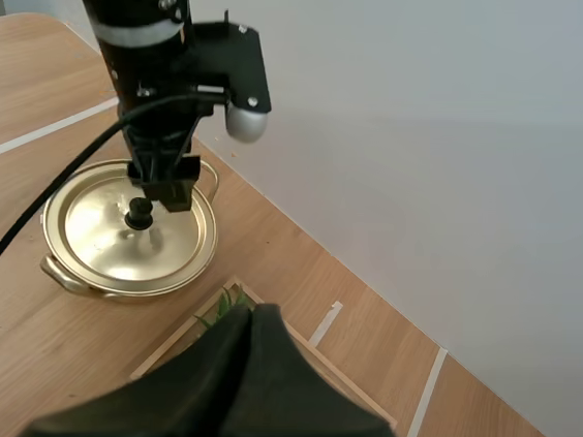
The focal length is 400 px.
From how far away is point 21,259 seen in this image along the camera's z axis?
434 mm

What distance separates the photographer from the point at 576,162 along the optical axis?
0.35 meters

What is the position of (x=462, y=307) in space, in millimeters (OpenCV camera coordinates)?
(222, 115, 515)

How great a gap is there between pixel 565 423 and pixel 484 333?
166mm

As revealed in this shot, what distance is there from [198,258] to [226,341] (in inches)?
14.10

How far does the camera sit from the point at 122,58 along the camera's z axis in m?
0.27

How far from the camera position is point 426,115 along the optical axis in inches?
15.95

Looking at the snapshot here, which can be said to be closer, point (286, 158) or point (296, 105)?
point (296, 105)

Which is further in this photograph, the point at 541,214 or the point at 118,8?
the point at 541,214

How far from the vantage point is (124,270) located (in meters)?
0.40

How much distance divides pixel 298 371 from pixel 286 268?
48.2 cm

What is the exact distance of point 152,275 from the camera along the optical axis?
40.6cm

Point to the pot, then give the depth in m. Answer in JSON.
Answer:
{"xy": [123, 239], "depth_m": 0.411}

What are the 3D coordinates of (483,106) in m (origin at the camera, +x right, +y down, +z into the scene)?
(0.181, -0.105, 0.370)

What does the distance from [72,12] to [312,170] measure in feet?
1.54

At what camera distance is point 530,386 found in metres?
0.52

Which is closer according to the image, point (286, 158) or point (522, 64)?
point (522, 64)

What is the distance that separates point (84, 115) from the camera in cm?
57.2
